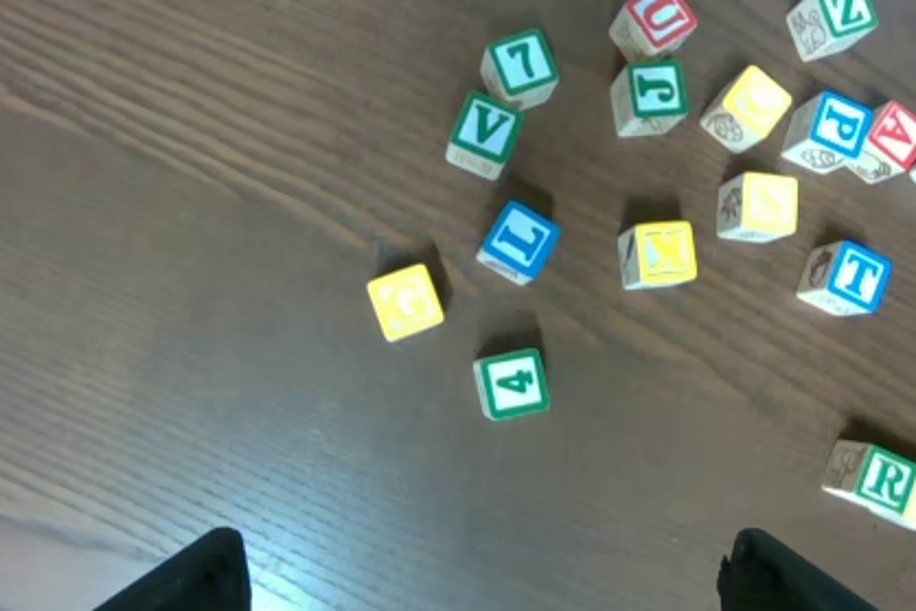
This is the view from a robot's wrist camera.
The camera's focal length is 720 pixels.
The yellow block seen at <761, 101> sits, compared with the yellow cube seen at <399, 292>, to the right in the photo.
the on-screen vertical direction for getting the yellow cube seen at <399, 292> to the yellow block seen at <761, 101> is up
